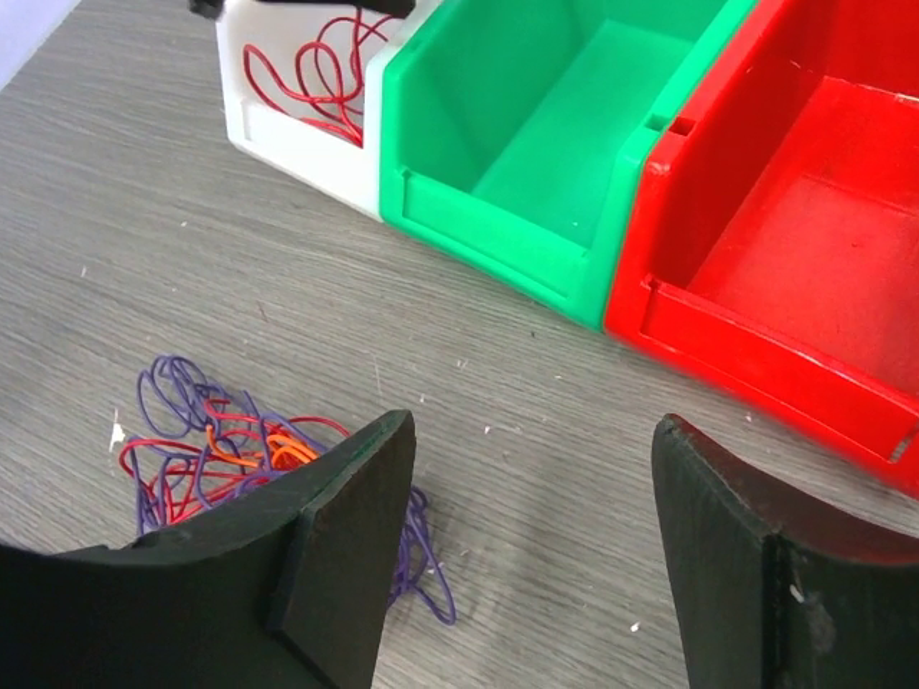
Quick one: left or right to line the gripper up with the white bin at (322, 158)?
A: right
B: left
B: left
Is the red bin at (896, 164) within 0.1 meters of the gripper's fingertips in a straight line?
A: Yes
B: No
B: No
